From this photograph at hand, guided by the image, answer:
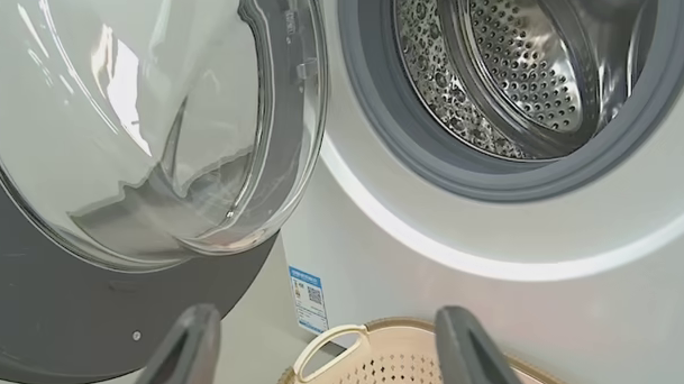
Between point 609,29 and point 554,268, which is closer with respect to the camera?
point 554,268

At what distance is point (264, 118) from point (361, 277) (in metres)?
0.322

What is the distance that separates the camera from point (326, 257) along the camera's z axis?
2.435 feet

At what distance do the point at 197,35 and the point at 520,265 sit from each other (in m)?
0.369

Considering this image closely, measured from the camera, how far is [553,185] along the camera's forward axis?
52.5 cm

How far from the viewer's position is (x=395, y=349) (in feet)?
2.132

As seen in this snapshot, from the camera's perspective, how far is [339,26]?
2.035ft

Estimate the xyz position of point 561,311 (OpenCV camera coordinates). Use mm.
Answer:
(212, 115, 536)

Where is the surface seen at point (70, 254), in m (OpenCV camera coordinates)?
(-0.184, 0.040, 0.358)

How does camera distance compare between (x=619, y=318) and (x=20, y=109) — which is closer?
(x=20, y=109)

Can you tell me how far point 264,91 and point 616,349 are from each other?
0.395 meters

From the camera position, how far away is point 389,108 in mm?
623

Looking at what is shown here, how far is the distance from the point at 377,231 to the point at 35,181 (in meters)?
0.396

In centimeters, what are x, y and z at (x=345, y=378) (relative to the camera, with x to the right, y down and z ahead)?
(0.4, 22.0, 62.8)

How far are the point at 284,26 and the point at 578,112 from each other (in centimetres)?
56.5

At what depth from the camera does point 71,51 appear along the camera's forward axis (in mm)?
333

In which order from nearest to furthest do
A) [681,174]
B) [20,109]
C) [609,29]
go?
[20,109]
[681,174]
[609,29]

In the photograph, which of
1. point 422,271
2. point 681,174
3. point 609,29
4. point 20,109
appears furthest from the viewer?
point 609,29

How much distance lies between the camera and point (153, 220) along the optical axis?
0.365m

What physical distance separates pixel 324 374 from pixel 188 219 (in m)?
0.307

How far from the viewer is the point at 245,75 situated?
42.9cm

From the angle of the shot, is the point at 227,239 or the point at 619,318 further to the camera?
the point at 619,318

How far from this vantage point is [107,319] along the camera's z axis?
1.259 feet
